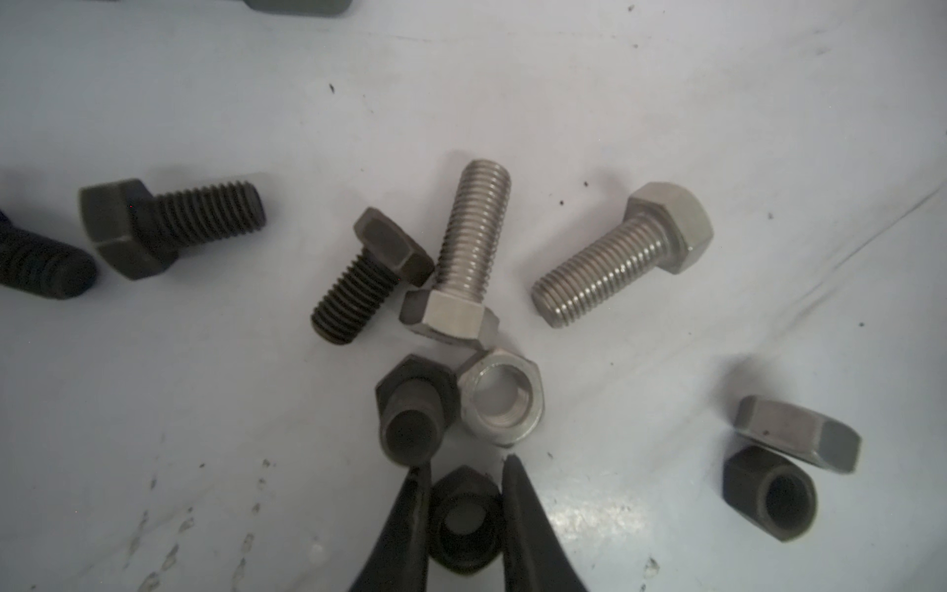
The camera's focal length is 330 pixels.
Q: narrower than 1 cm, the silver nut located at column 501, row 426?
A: No
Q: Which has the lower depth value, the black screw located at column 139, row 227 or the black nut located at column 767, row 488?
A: The black screw
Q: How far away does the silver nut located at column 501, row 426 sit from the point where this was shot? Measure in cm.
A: Roughly 9.2 cm
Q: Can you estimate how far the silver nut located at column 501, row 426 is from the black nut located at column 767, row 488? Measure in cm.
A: Roughly 8.7 cm
